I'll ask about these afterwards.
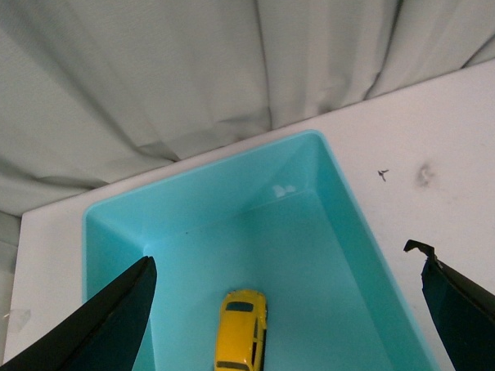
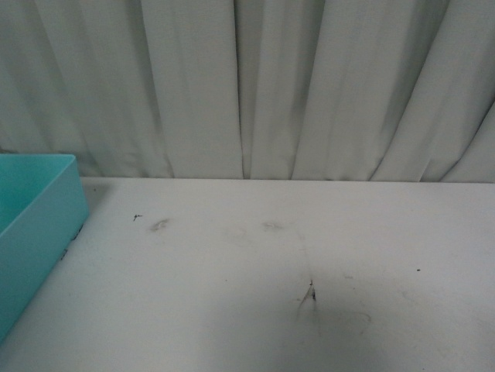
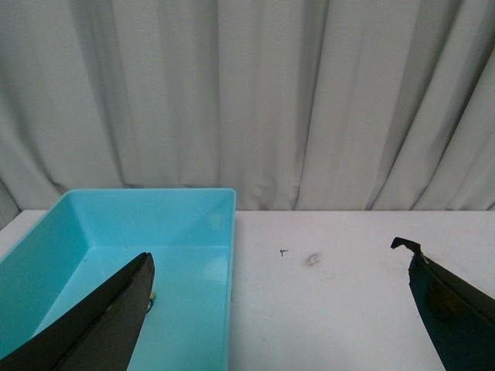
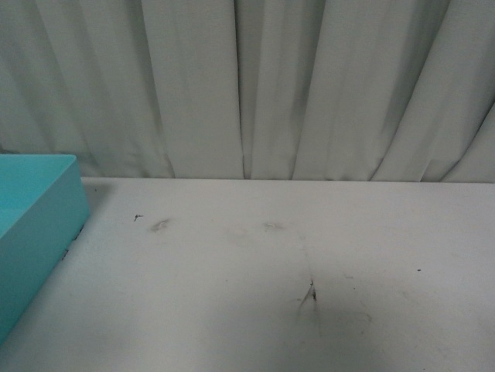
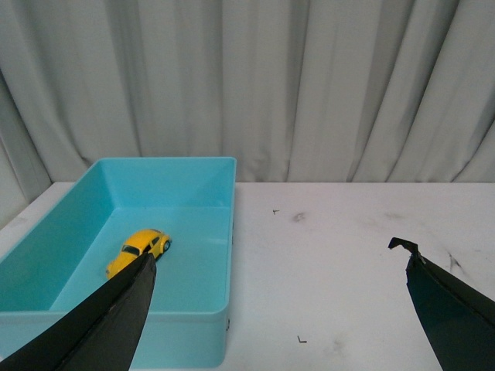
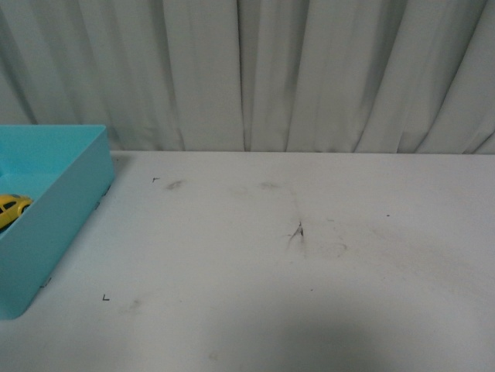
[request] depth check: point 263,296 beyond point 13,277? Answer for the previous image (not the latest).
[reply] Yes
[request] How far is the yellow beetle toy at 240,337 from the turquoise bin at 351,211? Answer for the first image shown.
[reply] 149 millimetres
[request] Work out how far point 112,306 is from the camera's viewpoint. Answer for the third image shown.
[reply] 74 millimetres
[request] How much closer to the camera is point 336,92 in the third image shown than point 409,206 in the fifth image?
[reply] 177 millimetres
